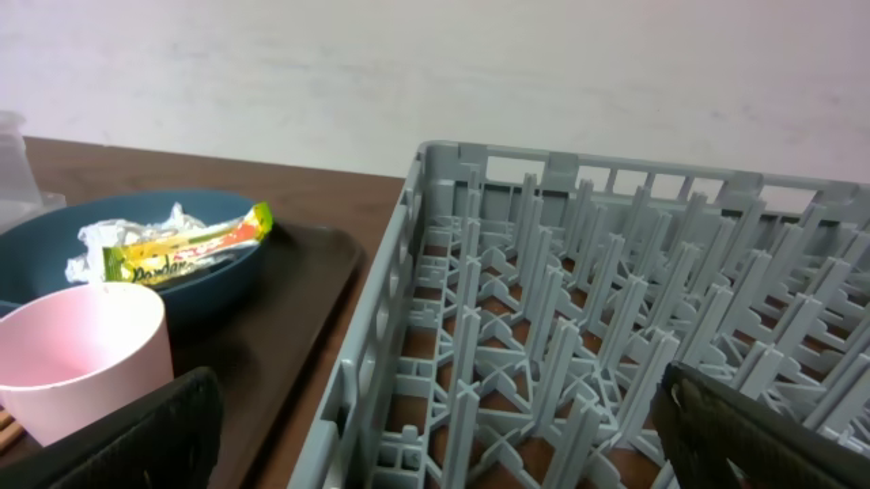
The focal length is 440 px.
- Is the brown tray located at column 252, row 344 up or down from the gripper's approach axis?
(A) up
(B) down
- B
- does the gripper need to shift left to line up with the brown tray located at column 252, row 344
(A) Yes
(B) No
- A
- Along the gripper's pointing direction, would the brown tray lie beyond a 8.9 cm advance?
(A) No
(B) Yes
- B
